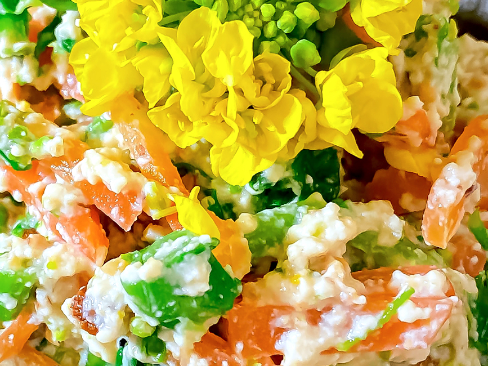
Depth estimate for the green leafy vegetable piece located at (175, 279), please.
13.7 cm
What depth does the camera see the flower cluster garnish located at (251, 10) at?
14.0 cm
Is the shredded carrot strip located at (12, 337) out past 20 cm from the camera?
no
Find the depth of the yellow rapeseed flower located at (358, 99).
13.9 cm
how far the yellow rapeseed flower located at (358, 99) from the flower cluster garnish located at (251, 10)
1.7 cm
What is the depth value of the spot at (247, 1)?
14.0 cm
